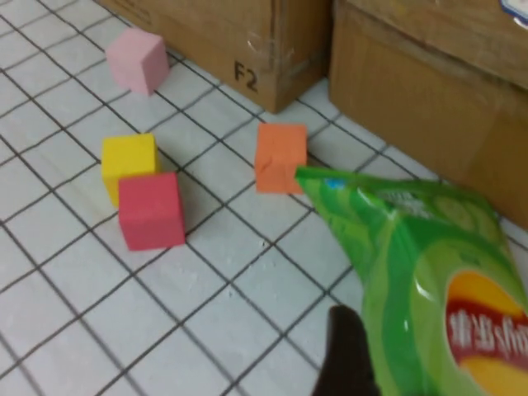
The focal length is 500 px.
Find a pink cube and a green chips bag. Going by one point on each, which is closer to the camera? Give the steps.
Pink cube: at (136, 57), depth ≈ 37.8 cm
Green chips bag: at (424, 242), depth ≈ 23.8 cm
Depths: 23.8 < 37.8
Closer to the camera: green chips bag
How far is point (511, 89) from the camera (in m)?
0.275
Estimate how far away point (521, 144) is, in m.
0.292
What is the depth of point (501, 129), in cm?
29.6
